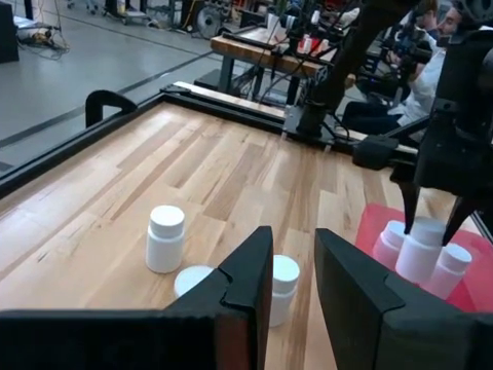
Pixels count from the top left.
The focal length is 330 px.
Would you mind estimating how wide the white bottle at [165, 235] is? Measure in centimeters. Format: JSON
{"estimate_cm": 3.9}
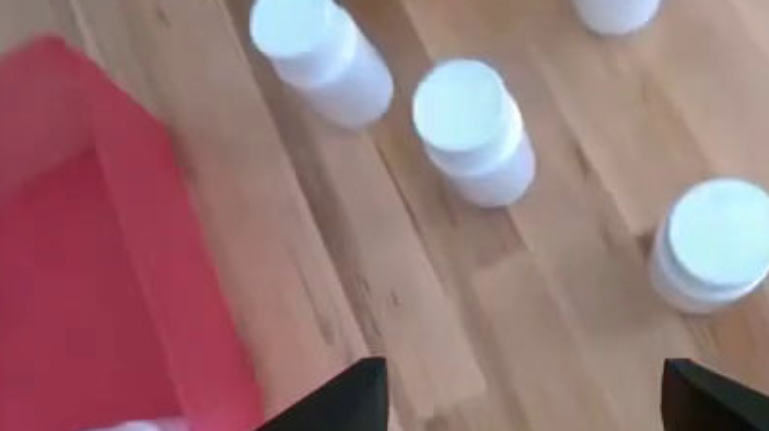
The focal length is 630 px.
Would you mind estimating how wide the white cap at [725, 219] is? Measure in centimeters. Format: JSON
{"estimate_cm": 3.5}
